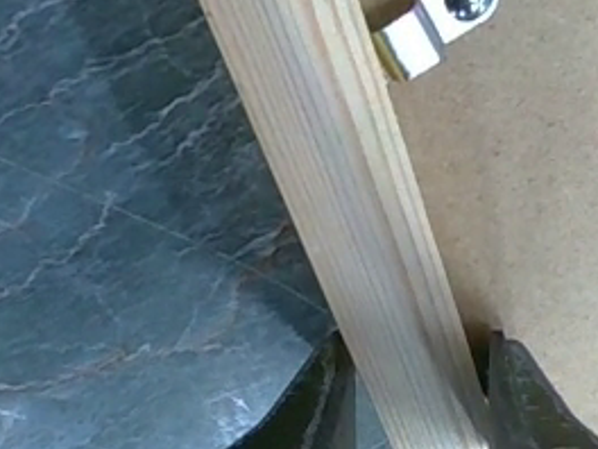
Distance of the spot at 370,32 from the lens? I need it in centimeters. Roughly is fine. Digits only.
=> 12
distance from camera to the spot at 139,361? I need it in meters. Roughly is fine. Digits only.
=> 0.15
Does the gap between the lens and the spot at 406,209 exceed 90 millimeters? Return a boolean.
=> true
